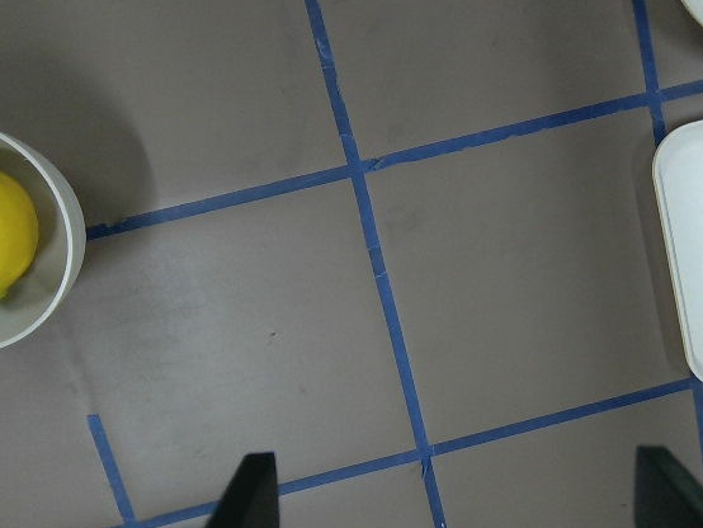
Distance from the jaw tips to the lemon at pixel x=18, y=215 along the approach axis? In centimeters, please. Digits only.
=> 24.2
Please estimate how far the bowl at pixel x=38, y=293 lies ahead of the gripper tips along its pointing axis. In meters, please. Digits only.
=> 0.274
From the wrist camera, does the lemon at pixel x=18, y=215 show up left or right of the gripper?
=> left
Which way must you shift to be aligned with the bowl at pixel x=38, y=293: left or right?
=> left
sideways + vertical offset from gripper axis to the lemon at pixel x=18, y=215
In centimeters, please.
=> 27.5 left, 5.5 up
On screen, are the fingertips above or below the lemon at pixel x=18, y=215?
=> below
